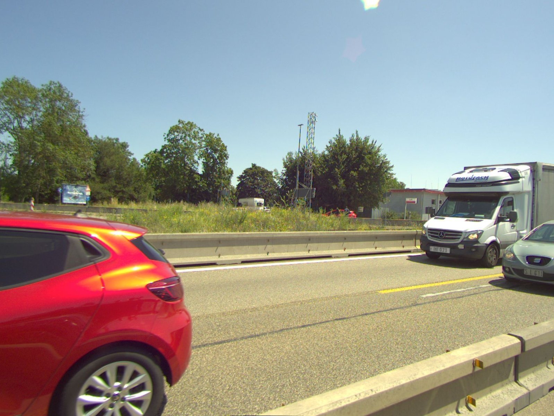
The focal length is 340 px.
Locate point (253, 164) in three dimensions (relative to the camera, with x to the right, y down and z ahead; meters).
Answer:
(-4.94, -8.80, 71.85)

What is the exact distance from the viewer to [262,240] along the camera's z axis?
9705 mm

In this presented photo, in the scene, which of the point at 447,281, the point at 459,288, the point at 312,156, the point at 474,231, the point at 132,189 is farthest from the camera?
the point at 132,189

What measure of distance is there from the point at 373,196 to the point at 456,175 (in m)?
24.7

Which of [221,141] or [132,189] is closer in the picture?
[221,141]

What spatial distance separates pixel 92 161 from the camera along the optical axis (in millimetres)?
54671

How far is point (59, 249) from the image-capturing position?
204 centimetres

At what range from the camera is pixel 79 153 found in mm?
62532

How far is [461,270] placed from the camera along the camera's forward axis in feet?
29.6

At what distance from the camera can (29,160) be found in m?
51.6

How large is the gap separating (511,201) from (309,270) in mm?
8394

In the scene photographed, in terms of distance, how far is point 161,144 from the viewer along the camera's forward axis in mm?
52033

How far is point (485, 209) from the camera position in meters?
12.8

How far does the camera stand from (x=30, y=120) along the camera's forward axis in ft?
169

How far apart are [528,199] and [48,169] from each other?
62.1 metres

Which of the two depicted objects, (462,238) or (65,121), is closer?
(462,238)

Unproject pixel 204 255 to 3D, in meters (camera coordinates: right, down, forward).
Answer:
(-0.56, 0.35, 2.60)

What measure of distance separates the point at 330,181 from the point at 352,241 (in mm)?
23767

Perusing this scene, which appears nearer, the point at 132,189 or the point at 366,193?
the point at 366,193

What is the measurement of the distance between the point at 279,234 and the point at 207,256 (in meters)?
7.44

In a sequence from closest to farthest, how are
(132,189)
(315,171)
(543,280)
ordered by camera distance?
(543,280), (315,171), (132,189)

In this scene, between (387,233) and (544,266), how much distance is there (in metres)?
5.48

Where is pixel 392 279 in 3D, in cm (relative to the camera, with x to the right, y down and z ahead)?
(254, 151, 764)
